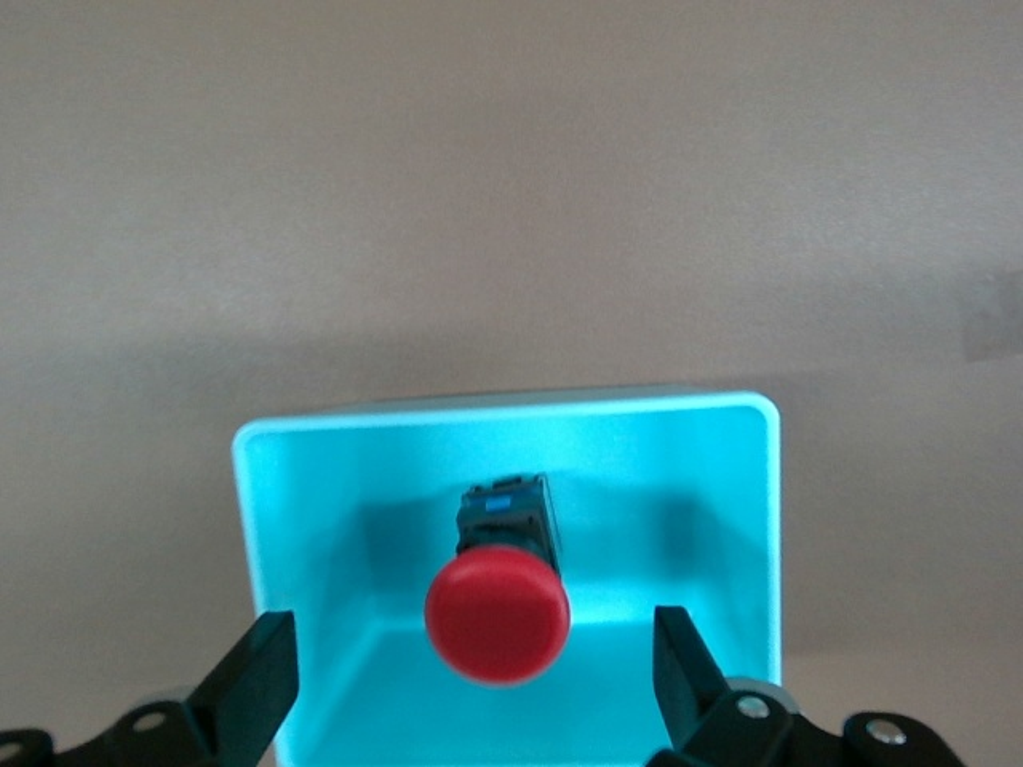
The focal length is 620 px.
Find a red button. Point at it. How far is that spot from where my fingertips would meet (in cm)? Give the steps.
Where the fingertips would meet: at (477, 624), depth ~ 16.4 cm
Red button: at (499, 615), depth ~ 15.8 cm
Forward = object depth - fingertip depth = 15.8 - 16.4 = -0.6 cm
Right of the fingertips ~ 0.6 cm
Down from the fingertips ~ -0.4 cm
Distance = sqrt(forward**2 + right**2 + down**2) = sqrt((-0.6)**2 + 0.6**2 + (-0.4)**2) = 0.9 cm
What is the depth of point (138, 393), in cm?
23.8
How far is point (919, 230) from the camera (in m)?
0.213
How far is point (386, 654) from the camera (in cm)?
23.0
